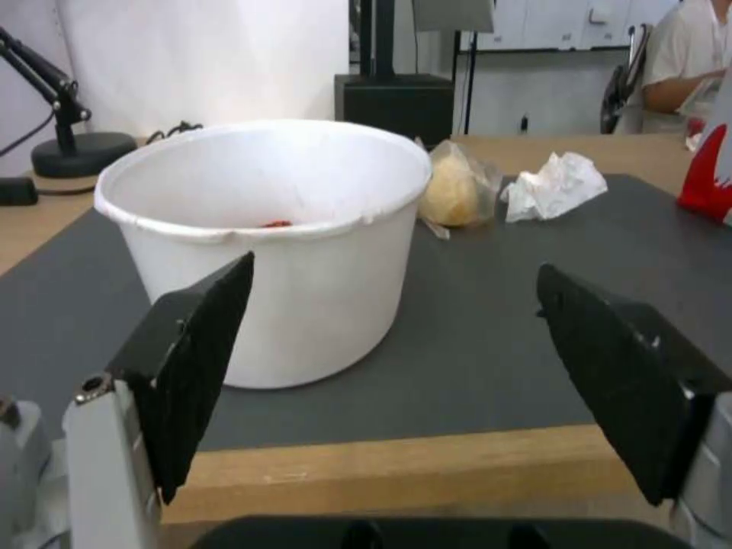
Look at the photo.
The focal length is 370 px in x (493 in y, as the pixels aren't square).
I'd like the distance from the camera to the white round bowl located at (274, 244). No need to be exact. 7 inches.
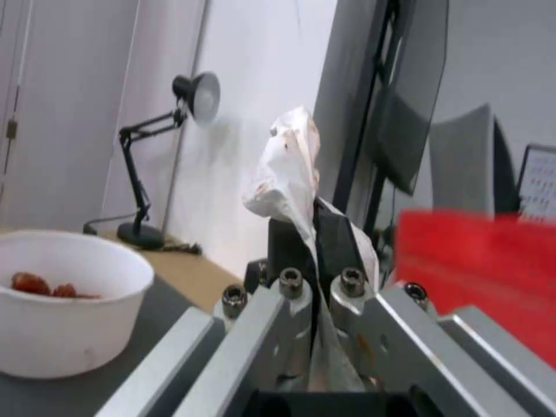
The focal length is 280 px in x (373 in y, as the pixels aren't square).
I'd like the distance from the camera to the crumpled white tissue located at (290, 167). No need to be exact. 5 inches.
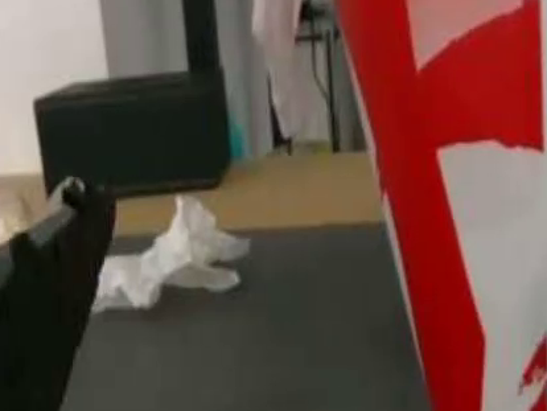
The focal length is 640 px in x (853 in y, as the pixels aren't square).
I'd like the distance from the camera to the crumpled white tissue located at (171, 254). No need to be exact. 18 inches.
